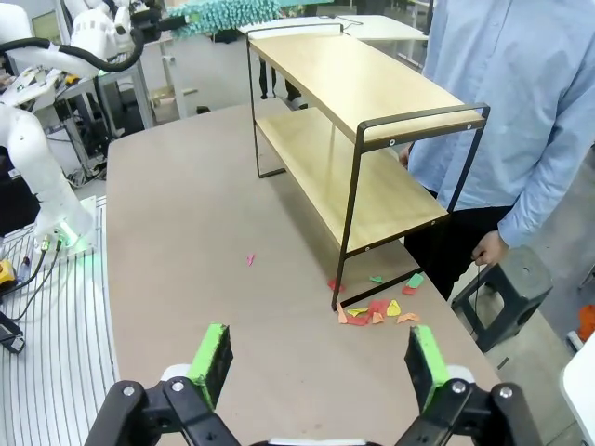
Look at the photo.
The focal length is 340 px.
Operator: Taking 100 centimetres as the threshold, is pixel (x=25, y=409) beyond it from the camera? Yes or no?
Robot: No
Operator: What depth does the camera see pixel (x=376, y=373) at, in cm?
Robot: Pixel (x=376, y=373) sits about 47.4 centimetres away.
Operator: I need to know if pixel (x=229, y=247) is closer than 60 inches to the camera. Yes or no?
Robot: Yes
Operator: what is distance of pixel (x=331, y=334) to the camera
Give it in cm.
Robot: It's roughly 53.1 centimetres from the lens.
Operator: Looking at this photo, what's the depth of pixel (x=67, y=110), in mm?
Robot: It's about 2041 millimetres away.
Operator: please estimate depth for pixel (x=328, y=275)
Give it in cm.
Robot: I'd say 60.8 centimetres.
